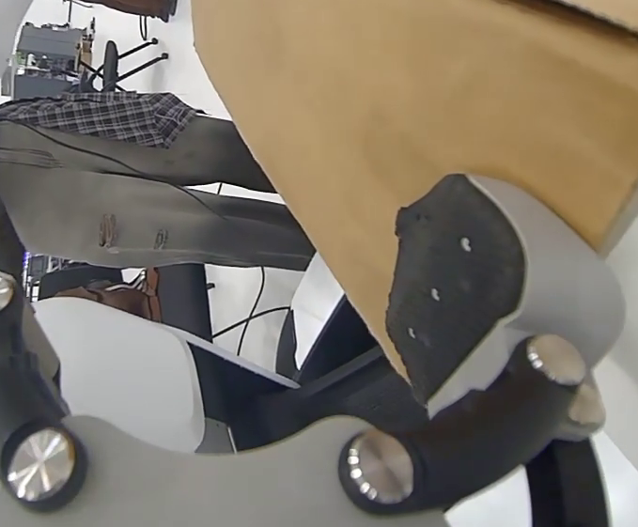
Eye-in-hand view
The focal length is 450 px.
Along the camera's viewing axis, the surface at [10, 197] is 29.9 inches out.
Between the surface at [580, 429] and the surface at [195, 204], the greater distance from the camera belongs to the surface at [195, 204].
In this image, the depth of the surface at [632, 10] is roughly 2.5 inches.
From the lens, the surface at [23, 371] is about 2.7 inches away.
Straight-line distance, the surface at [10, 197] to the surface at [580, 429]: 36.8 inches.
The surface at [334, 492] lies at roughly 2.4 inches from the camera.
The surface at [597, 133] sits 3.0 inches from the camera.
